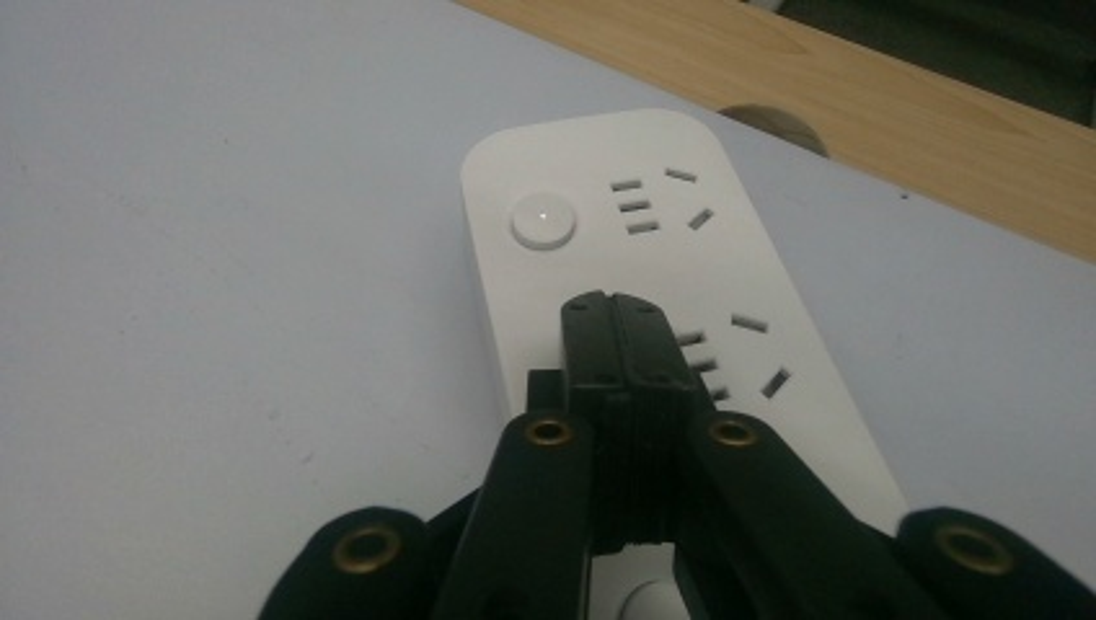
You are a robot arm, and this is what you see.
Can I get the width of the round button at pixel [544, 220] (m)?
0.015 m
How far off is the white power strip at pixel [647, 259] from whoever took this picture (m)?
0.126 m
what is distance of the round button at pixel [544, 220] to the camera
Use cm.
12.6 cm
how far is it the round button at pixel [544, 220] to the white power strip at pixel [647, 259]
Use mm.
25 mm
